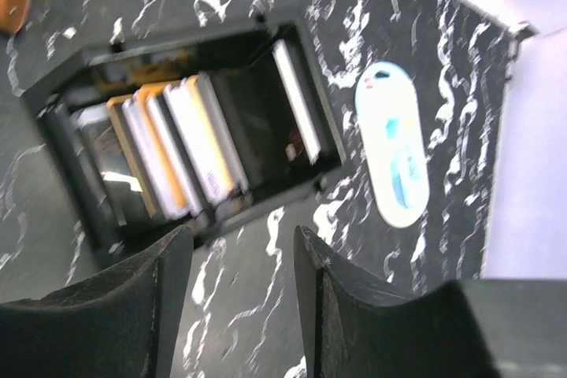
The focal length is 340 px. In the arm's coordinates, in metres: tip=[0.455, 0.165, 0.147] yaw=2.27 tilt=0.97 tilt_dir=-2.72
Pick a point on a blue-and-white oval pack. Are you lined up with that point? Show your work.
Blue-and-white oval pack: at (387, 101)
Where the gripper would land if lowered vertically: (208, 226)
Gap right in the picture ≈ 0.205 m
Gap up in the picture ≈ 0.119 m
Picture right, in the arm's axes = (cos(yaw), sin(yaw)) = (cos(2.27), sin(2.27)) = (-0.644, 0.765)
Picture up, in the arm's axes = (-sin(yaw), cos(yaw)) = (-0.765, -0.644)
Move = gap right · picture right + gap up · picture up = 0.205 · (-0.644, 0.765) + 0.119 · (-0.765, -0.644) = (-0.223, 0.080) m
New position = tip + move = (0.455, 0.165) + (-0.223, 0.080) = (0.232, 0.245) m
Length of the move = √((-0.223)² + 0.080²) = 0.237 m
Lined up (within 0.02 m)? 0.237 ≥ 0.02, so no
